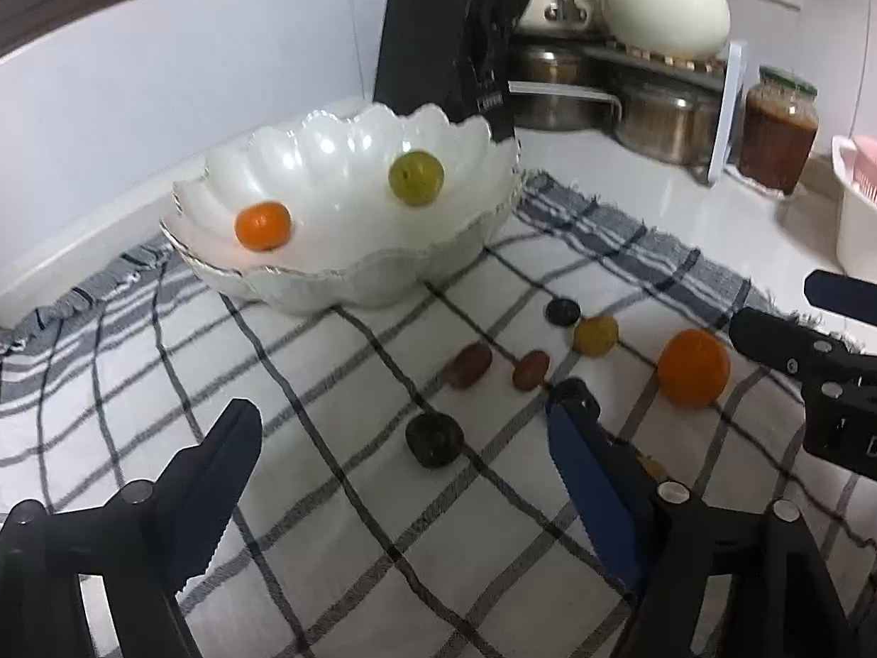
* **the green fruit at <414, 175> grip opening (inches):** 1.9
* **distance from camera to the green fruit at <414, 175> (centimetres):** 35.9
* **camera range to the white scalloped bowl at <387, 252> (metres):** 0.223
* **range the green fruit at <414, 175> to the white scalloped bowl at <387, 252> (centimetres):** 15.7
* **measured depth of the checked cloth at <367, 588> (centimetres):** 15.8
